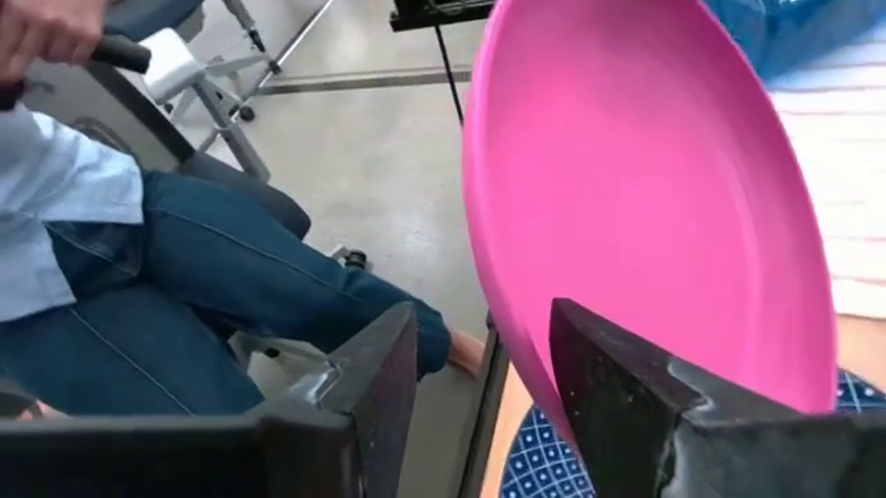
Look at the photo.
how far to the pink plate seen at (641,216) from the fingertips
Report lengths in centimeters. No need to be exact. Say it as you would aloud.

nine centimetres

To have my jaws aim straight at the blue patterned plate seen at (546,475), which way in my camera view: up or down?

down

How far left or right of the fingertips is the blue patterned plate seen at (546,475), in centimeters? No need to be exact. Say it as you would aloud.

five centimetres to the right

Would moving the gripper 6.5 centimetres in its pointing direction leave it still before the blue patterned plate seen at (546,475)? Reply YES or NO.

YES

